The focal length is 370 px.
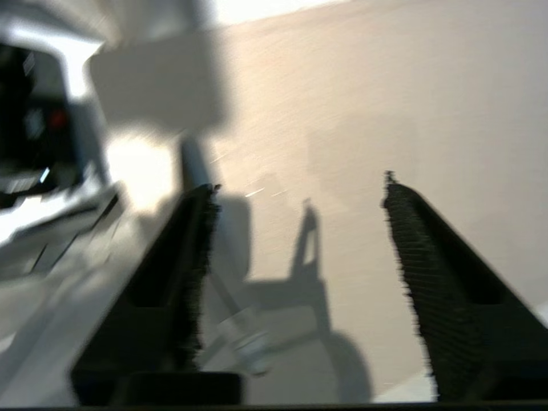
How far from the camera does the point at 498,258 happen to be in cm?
27.7

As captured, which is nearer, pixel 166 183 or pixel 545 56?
pixel 166 183

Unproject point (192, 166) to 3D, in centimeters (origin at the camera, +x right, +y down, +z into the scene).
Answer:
(-4.6, -2.2, 20.3)

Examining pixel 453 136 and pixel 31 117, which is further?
pixel 31 117

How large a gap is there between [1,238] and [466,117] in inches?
30.02

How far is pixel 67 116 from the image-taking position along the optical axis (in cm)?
67.9

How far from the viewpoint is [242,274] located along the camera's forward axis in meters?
0.218

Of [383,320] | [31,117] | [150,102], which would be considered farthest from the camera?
[31,117]

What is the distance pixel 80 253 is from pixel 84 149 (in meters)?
0.304

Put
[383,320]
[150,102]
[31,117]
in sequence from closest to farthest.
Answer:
[150,102], [383,320], [31,117]

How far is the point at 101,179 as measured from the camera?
71.5cm

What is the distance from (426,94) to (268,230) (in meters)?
0.141

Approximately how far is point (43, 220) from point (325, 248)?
0.652 metres

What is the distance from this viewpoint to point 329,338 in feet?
0.781

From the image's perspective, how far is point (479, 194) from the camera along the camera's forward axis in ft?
0.875

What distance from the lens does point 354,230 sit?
0.780 feet

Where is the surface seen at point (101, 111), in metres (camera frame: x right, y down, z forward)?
(-0.089, -0.049, 0.187)

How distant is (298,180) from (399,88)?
92 millimetres

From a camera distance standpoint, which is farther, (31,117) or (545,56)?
(31,117)

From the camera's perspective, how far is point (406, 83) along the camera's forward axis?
242mm

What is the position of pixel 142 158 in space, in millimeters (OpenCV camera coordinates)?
(-71, -25, 195)

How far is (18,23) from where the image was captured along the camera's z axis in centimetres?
64.8

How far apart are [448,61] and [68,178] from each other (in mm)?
675
